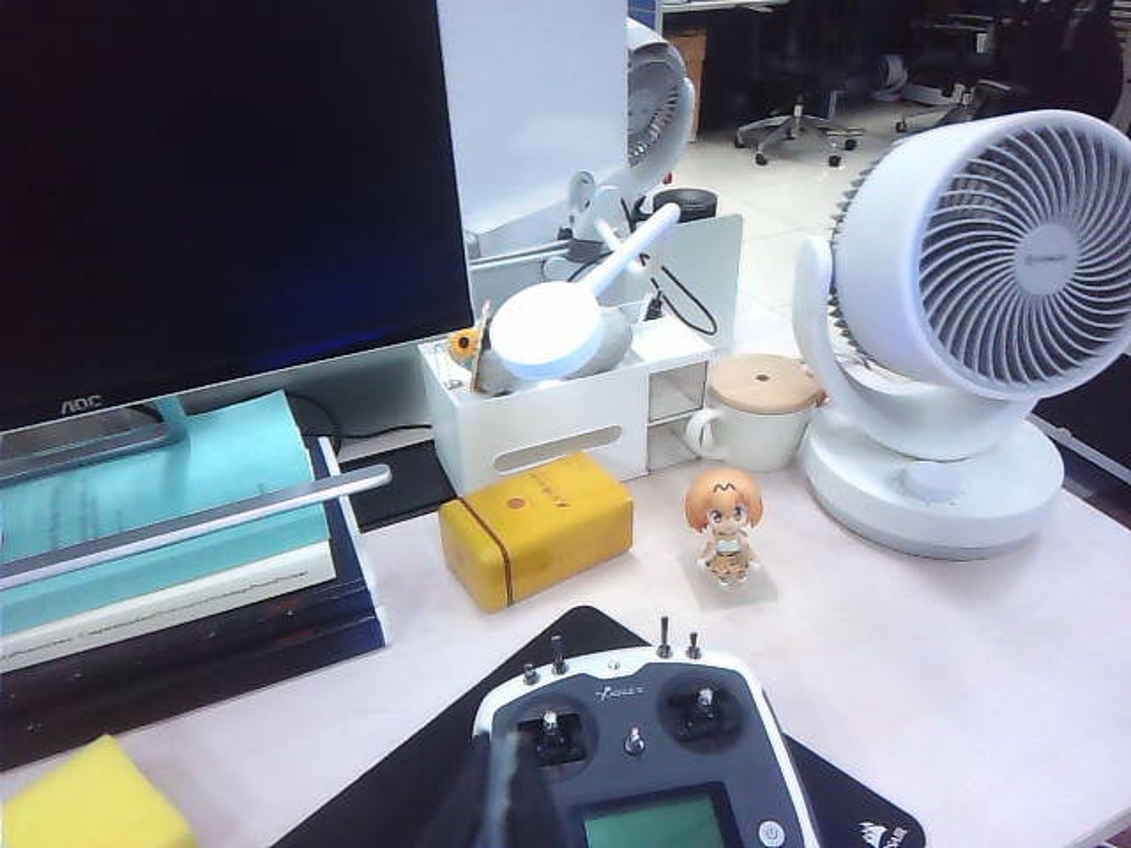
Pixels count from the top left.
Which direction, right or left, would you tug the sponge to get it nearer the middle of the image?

right

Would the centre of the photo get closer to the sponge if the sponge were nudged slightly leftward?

no

